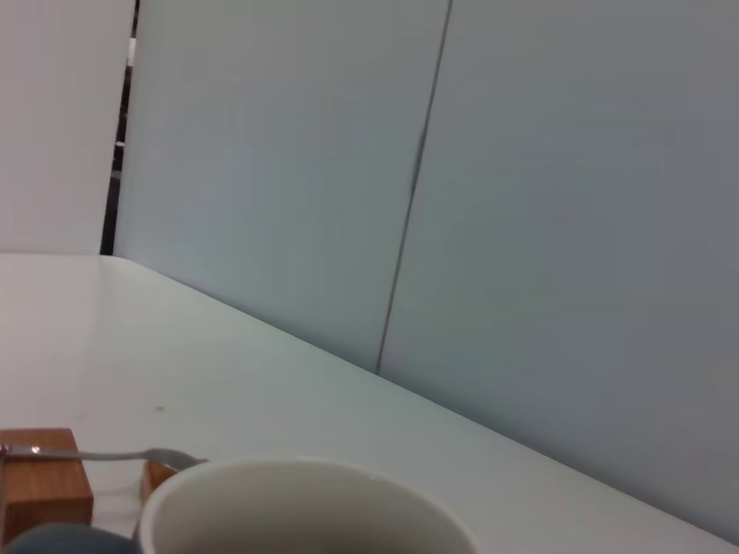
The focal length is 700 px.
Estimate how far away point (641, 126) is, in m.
0.450
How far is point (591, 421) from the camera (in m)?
0.476
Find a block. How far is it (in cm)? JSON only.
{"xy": [45, 486], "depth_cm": 26.1}
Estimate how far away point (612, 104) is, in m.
0.460
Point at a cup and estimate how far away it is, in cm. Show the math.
Position in the image: (301, 508)
Endpoints: (146, 506), (439, 506)
Apparent size = 439 - 146 = 293 px
True size ~ 7.3 cm
Distance from the camera = focal length * true size / apparent size = 700 * 7.3 / 293 = 17.4 cm
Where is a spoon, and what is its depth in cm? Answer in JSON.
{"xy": [110, 456], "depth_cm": 35.7}
